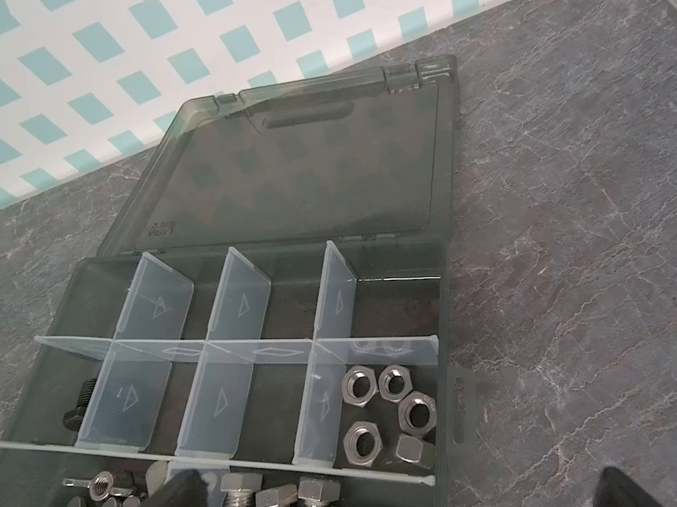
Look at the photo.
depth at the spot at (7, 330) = 43.2 centimetres
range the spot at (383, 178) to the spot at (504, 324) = 15.5 centimetres
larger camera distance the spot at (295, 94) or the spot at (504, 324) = The spot at (295, 94)
